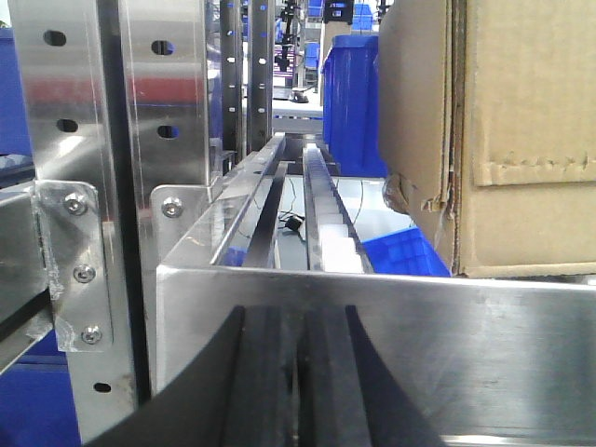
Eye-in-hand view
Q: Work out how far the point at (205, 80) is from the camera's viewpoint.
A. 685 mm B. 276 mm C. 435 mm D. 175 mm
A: B
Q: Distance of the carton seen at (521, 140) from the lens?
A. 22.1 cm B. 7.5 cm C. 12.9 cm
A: A
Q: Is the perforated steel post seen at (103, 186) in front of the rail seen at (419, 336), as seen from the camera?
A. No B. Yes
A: A
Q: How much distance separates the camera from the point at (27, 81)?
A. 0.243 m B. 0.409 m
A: A
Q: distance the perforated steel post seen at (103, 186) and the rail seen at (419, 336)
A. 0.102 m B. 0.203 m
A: B
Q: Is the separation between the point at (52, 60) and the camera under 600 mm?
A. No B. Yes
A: B
